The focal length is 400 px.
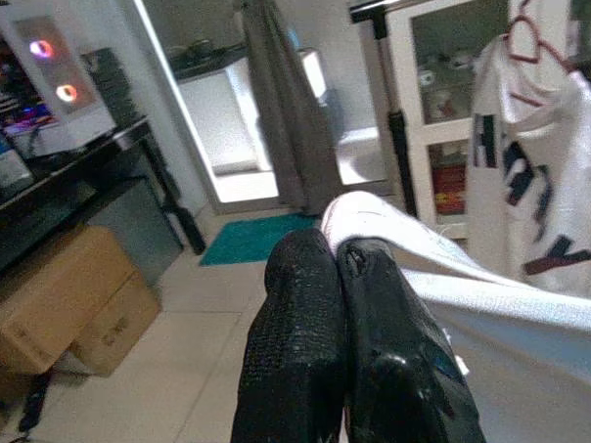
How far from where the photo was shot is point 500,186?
2.230 feet

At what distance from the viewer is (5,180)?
115.2 cm

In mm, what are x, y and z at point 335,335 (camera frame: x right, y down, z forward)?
(6, 18, 63)

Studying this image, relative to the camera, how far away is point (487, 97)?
2.050 ft

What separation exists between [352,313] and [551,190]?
0.642 m

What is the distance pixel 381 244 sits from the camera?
0.277 feet

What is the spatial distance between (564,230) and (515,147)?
0.479 ft

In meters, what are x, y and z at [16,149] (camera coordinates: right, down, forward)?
(-0.916, -0.238, 1.298)

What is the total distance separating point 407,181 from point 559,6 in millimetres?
660

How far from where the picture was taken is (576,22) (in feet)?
3.283

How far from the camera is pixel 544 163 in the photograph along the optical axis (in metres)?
0.585

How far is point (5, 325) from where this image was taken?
1.057m

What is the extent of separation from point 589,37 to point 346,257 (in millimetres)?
1288

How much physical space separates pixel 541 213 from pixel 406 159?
0.226 meters

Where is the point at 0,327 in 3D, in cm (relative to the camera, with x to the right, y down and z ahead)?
(-77.9, 27.9, 105.3)

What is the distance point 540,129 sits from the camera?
0.570 meters

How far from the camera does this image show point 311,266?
0.244 ft

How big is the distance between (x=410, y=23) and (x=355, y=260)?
43.74 inches
